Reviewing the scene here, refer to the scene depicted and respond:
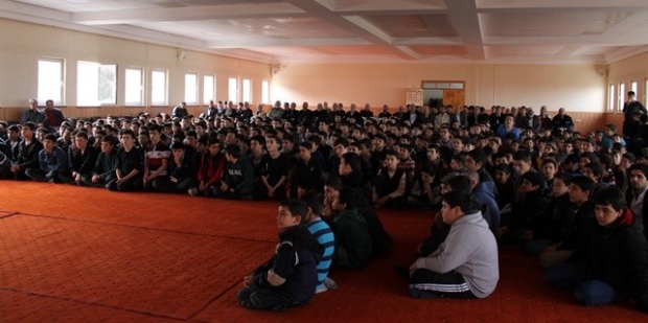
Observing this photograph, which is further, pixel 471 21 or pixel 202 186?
pixel 471 21

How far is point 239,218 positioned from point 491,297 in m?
3.51

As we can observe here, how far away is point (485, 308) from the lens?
4.07 m

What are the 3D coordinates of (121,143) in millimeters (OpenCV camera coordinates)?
(-3250, -286, 9250)

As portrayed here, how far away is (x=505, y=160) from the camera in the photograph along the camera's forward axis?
735 cm

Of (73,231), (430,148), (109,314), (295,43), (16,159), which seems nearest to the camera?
(109,314)

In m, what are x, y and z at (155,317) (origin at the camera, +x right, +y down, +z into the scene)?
(-1.11, 1.02, 3.79)

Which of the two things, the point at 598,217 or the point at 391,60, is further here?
the point at 391,60

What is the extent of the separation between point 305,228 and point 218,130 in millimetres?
7164

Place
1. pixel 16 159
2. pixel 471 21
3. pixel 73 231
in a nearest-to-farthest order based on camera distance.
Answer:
pixel 73 231 → pixel 16 159 → pixel 471 21

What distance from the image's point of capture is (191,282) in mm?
4488

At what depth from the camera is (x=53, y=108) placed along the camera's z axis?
12.9 metres

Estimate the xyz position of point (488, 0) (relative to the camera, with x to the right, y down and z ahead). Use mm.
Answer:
(2912, -2847, 10180)

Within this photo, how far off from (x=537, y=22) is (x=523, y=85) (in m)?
11.2

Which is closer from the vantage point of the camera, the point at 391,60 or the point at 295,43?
the point at 295,43

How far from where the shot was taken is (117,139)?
1002 centimetres

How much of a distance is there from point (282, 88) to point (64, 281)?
22.3 meters

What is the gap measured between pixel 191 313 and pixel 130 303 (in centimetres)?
49

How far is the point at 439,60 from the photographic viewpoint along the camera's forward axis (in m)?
24.1

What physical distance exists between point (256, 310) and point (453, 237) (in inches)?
56.7

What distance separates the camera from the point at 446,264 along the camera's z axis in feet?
13.1

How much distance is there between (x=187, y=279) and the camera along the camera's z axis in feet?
15.0

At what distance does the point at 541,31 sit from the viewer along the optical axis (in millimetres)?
14906
